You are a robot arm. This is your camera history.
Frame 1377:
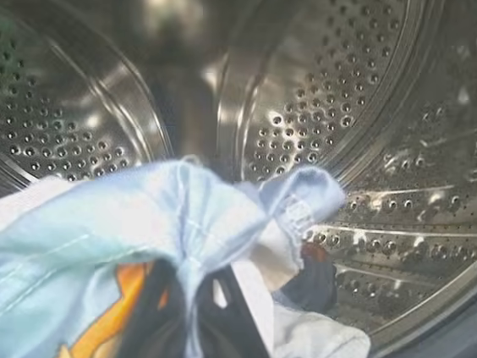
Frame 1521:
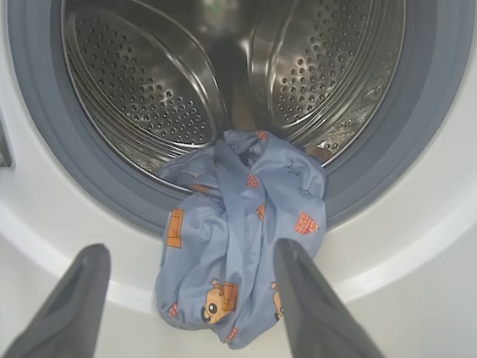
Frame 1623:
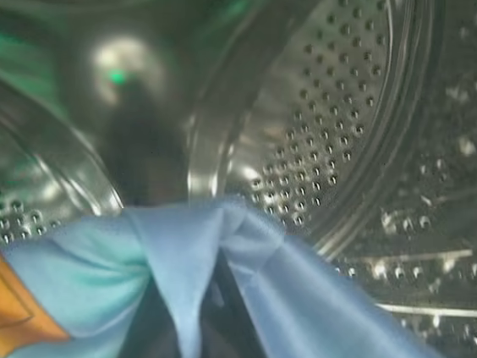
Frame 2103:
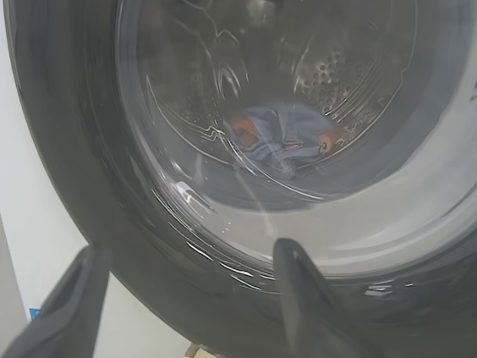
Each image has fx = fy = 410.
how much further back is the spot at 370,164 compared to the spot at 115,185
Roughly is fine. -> 62 mm.
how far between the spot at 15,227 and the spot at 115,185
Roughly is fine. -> 153 mm.
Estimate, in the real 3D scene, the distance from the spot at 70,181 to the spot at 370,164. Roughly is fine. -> 320 mm.
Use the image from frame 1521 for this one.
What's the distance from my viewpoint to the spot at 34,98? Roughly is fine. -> 306 mm.
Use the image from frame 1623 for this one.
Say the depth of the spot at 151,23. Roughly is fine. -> 321 mm.
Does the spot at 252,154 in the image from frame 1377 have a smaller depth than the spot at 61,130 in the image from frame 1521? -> No.
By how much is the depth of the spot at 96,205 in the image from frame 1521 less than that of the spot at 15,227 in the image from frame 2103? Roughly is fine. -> 97 mm.
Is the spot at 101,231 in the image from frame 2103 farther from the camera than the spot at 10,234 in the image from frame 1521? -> Yes.
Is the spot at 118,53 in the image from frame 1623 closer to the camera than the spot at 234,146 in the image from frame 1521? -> Yes.
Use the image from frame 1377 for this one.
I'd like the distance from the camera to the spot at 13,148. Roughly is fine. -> 410 mm.
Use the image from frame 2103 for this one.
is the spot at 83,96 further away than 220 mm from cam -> Yes.
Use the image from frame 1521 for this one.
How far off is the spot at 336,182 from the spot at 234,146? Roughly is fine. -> 121 mm.
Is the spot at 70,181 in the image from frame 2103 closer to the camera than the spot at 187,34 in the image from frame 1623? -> No.
